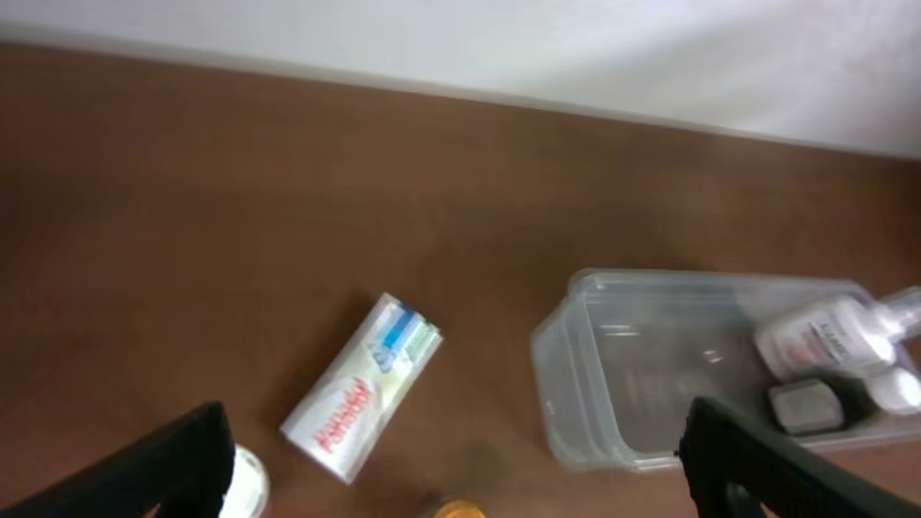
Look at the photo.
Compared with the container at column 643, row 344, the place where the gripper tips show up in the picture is lower.
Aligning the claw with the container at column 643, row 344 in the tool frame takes 17.3 cm right and 19.6 cm down.
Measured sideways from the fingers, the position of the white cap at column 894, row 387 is 34.1 cm right.
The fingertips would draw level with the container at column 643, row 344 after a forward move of 29.3 cm.
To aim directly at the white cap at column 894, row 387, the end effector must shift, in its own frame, down.
